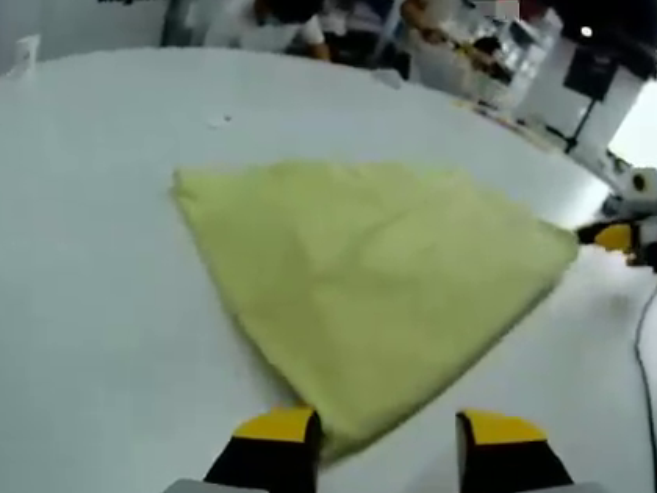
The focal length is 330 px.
From the camera, how far is point (388, 230)? A rough figure will do. Answer in a sentence.
Answer: The depth of point (388, 230) is 25 cm.
Say which is nearer to the lens: point (258, 32) or point (451, 259). Answer in a sentence.
Answer: Between point (258, 32) and point (451, 259), the one that comes first in depth is point (451, 259).
How far do you reckon point (496, 362) is from point (628, 185)? A rough figure will do. Answer in a sentence.
Answer: The vector from point (496, 362) to point (628, 185) has a length of 33 cm.
Give the range difference of point (496, 362) relative to point (319, 377). A rough figure will do. Answer in a sentence.
Answer: Seen from the camera, point (496, 362) lies further off than point (319, 377) by about 4 cm.
In this picture, how far from the camera is point (488, 165)? A rough figure will do. Answer in a sentence.
Answer: Point (488, 165) sits 58 cm from the camera.
Give the 3D distance separating point (258, 32) and point (319, 377). A rough figure will do. Answer in a sentence.
Answer: A straight line from point (258, 32) to point (319, 377) would be 122 cm long.
How far is point (628, 185) from me, looking through this camera? A rough figure will do. Answer in a sentence.
Answer: From the lens, point (628, 185) is about 29 cm away.
